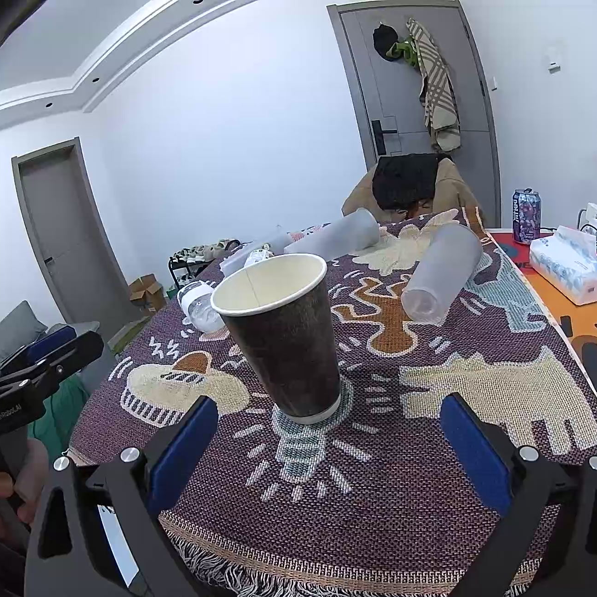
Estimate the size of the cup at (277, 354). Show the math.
Actual size ~ 13.6 cm
Opposite edges: (266, 260), (284, 413)
Size in the image = sqrt((284 - 266)**2 + (413 - 260)**2) = 154 px
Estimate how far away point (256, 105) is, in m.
1.503
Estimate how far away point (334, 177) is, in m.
1.737
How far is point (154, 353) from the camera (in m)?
0.408
